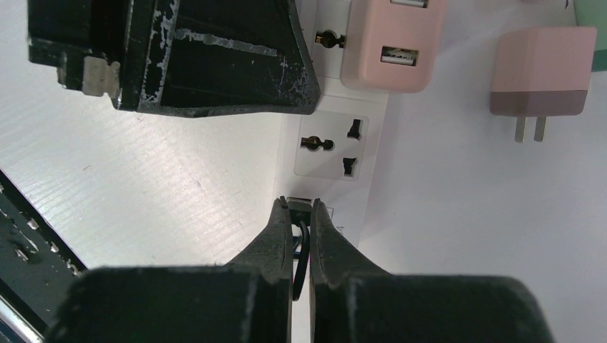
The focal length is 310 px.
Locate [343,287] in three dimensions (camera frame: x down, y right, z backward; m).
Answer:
(0.013, 0.004, -0.035)

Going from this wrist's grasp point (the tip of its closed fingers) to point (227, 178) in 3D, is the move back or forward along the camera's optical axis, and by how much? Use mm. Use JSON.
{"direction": "forward", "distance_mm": 35}

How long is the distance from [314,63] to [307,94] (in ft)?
0.060

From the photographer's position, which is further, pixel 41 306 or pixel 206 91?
pixel 41 306

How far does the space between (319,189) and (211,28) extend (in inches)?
3.64

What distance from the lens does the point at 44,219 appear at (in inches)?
7.13

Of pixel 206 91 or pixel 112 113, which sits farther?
pixel 112 113

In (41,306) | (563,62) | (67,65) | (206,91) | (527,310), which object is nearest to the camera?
(527,310)

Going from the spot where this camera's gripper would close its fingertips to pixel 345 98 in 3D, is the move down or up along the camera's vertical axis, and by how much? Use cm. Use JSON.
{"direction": "up", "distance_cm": 5.2}

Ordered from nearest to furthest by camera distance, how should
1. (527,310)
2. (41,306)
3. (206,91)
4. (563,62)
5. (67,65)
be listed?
(527,310), (67,65), (206,91), (563,62), (41,306)

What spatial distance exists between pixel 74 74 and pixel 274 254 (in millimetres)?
63

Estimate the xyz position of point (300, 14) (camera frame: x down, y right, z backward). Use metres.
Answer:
(-0.070, -0.002, -0.137)

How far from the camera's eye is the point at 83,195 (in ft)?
0.588

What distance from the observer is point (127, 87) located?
0.077m

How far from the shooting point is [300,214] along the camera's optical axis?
125 mm

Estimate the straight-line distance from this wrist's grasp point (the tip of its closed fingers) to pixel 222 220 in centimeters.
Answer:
6.7

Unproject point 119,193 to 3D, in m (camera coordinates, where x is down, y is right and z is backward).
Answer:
(0.013, -0.110, -0.181)

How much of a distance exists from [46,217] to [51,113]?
62 millimetres

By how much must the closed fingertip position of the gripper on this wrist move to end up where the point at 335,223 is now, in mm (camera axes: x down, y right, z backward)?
(11, 17, -17)

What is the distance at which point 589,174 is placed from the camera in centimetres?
20.7

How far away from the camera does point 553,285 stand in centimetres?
23.0

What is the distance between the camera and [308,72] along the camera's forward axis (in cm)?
12.8

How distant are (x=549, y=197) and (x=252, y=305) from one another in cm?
24.6

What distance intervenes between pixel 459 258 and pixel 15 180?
282 mm

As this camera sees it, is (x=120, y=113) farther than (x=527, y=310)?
Yes

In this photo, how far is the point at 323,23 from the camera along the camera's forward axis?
13.8 cm

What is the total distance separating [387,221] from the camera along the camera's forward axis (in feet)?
0.664
